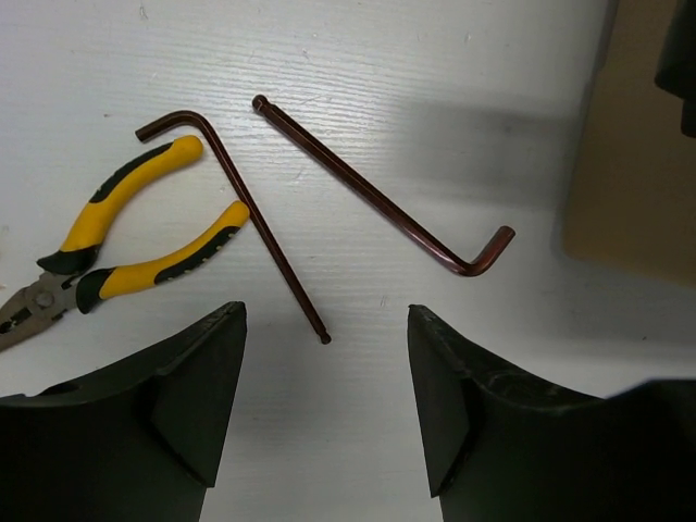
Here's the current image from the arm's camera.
Can you tell how far the spot at x=381, y=239 is from the camera? Round it. Write numbers in words. twenty-four centimetres
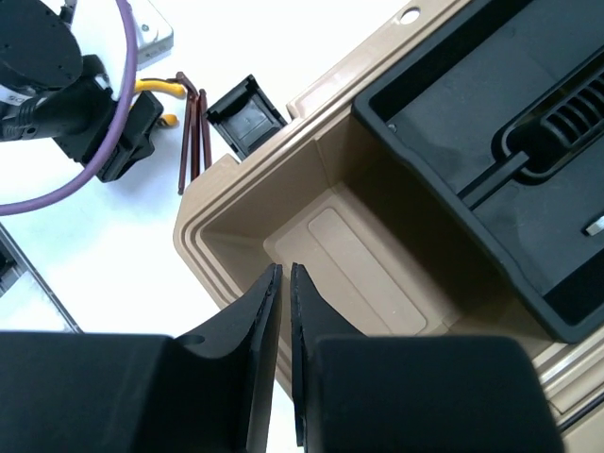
Can you tell how far the spot at x=492, y=320 is from the camera? Round it. Write numbers in words. thirty-one centimetres
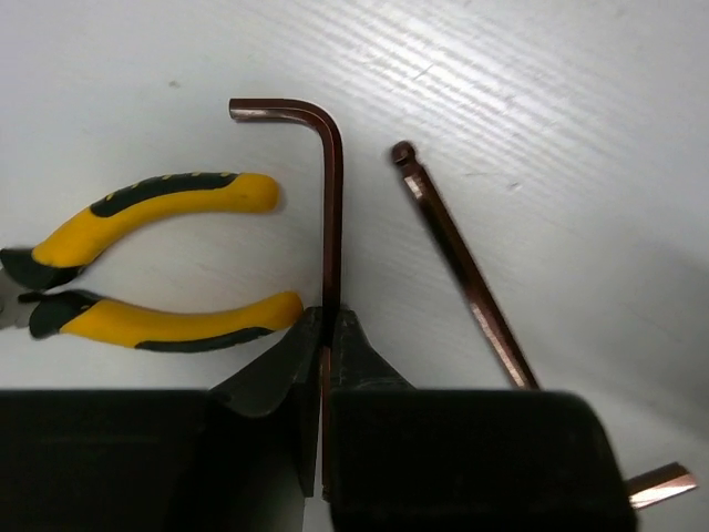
Can you tell how far the spot at x=26, y=288 is from the camera? Round it. Write numbers in words. fifteen centimetres
